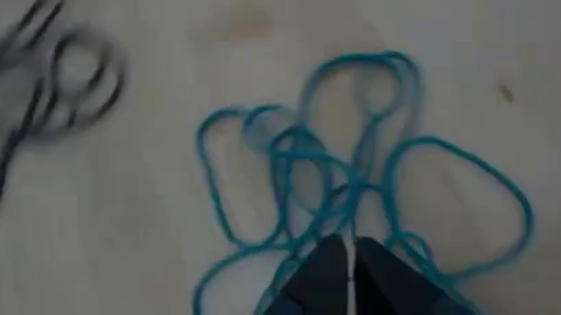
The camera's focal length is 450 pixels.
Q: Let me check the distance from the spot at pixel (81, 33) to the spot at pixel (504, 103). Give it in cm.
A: 22.5 centimetres
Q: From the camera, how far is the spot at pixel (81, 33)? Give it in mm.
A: 259 millimetres
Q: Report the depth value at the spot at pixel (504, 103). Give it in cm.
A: 19.0 centimetres
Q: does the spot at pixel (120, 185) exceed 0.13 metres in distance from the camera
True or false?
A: True
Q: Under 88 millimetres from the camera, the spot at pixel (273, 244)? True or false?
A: False
